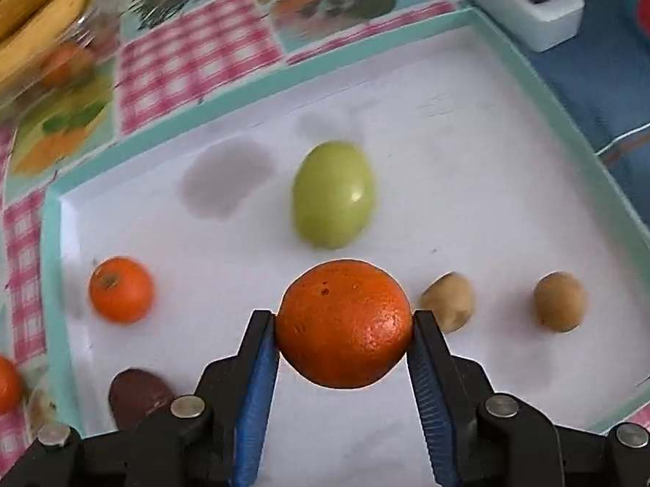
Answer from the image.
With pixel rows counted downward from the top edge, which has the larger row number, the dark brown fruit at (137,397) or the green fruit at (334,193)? The dark brown fruit.
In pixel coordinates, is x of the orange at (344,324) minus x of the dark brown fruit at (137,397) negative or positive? Positive.
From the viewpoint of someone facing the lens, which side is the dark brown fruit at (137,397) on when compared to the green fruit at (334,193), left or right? Right.
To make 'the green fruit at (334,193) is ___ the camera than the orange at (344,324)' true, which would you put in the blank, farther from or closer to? Farther from.
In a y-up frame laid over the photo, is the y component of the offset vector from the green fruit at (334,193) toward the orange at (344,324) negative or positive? Negative.
